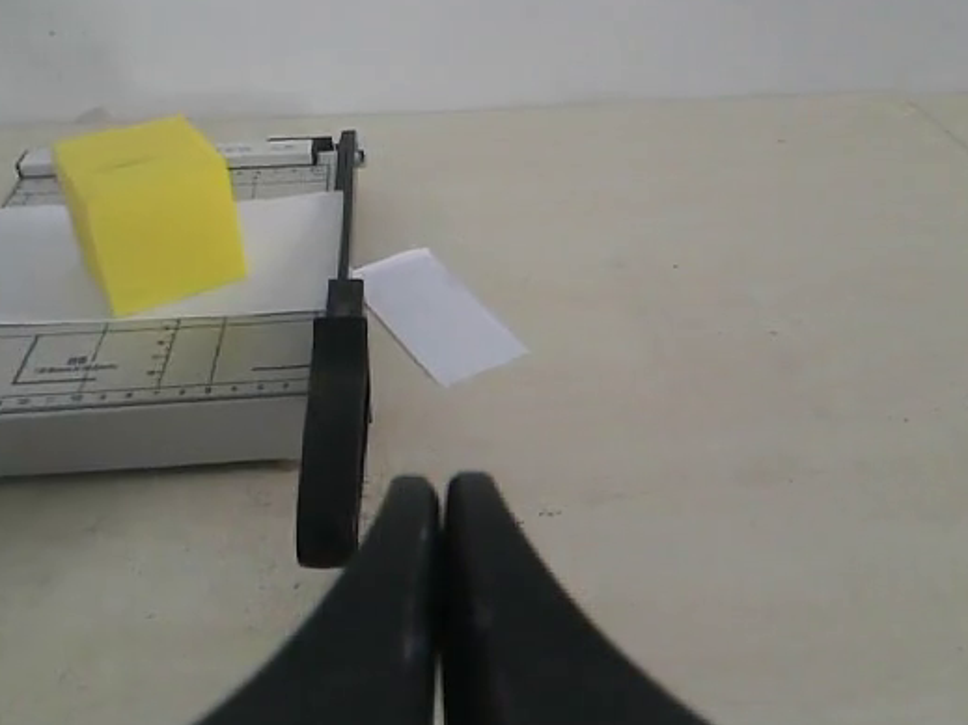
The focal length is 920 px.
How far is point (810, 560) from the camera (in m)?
0.34
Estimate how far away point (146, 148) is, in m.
0.41
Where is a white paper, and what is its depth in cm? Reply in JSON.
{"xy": [426, 306], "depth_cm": 47.1}
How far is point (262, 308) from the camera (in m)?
0.41
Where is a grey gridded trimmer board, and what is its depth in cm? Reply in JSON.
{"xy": [194, 390], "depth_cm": 36.2}
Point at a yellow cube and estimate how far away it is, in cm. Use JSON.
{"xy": [148, 194], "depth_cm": 38.5}
